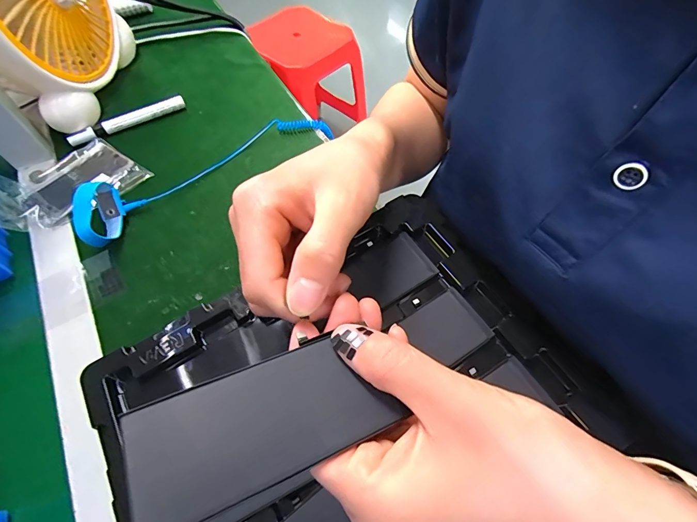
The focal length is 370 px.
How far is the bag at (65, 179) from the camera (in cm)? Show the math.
Opposite edges: (24, 214), (131, 159)
True size across the line of sight ≈ 13.5 cm
Size in the image = √((131 − 24)² + (214 − 159)²) = 120 px
Depth = focal length × true size / size in the image = 370 × 13.5 / 120 = 41.6 cm
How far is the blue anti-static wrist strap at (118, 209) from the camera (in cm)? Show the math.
Opposite edges: (77, 236), (322, 121)
True size across the line of sight ≈ 30.3 cm
Size in the image = √((322 − 77)² + (236 − 121)²) = 271 px
Depth = focal length × true size / size in the image = 370 × 30.3 / 271 = 41.4 cm
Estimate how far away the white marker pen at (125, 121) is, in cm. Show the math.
Opposite edges: (67, 141), (184, 101)
True size across the line of sight ≈ 15.4 cm
Size in the image = √((184 − 67)² + (141 − 101)²) = 124 px
Depth = focal length × true size / size in the image = 370 × 15.4 / 124 = 46.0 cm
